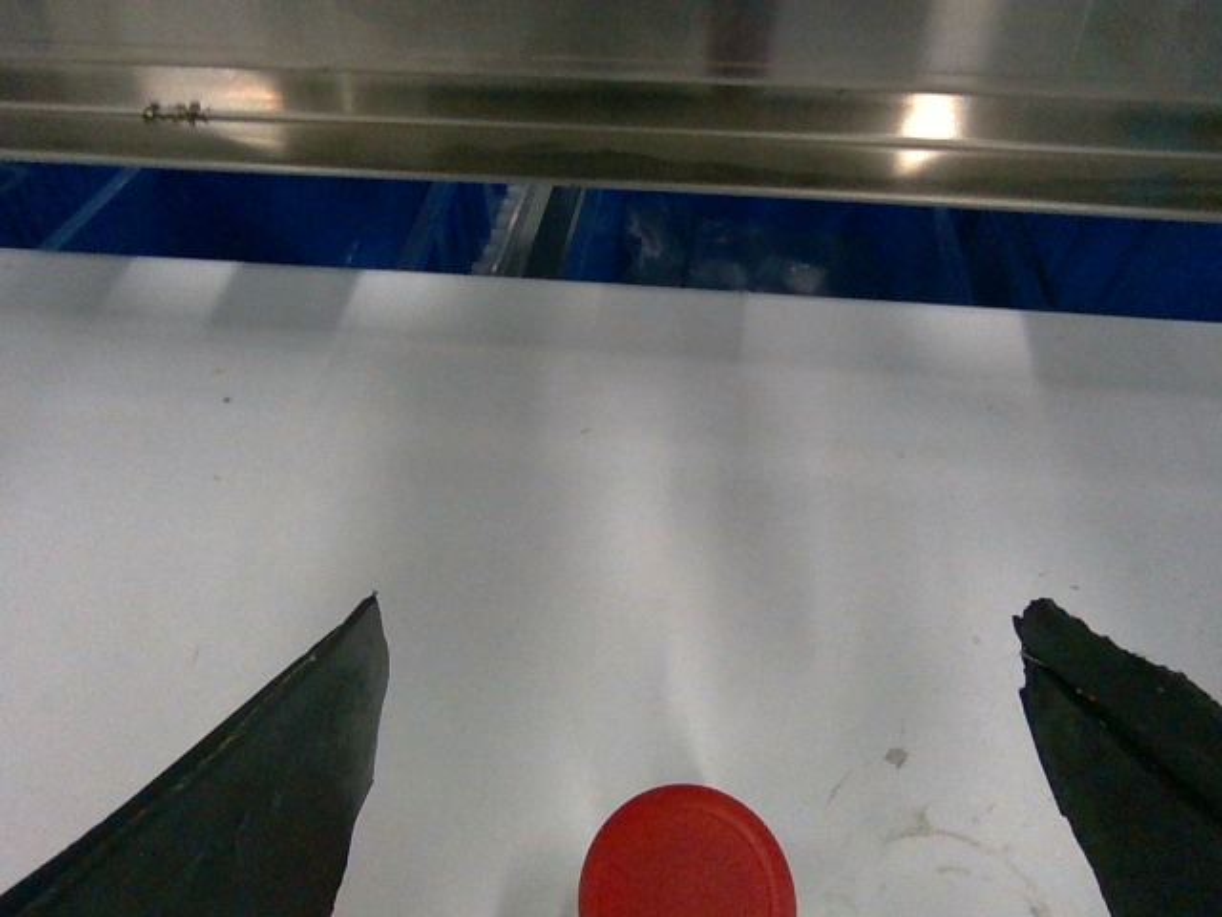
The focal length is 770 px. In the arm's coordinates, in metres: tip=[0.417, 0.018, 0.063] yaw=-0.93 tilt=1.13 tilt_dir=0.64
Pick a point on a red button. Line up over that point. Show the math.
Red button: pixel (680, 851)
Where the gripper would land: (678, 830)
Error right in the picture ≈ -0.002 m
Error up in the picture ≈ -0.016 m
Picture right, in the arm's axes = (cos(yaw), sin(yaw)) = (cos(-0.93), sin(-0.93)) = (0.598, -0.802)
Picture up, in the arm's axes = (-sin(yaw), cos(yaw)) = (0.802, 0.598)
Move = error right × picture right + error up × picture up = -0.002 × (0.598, -0.802) + (-0.016) × (0.802, 0.598) = (-0.014, -0.008) m
Goal = tip + move = (0.417, 0.018) + (-0.014, -0.008) = (0.403, 0.010) m
Distance to move = √((-0.014)² + (-0.008)²) = 0.016 m
Already lined up (within 0.02 m)? 0.016 < 0.02, so yes
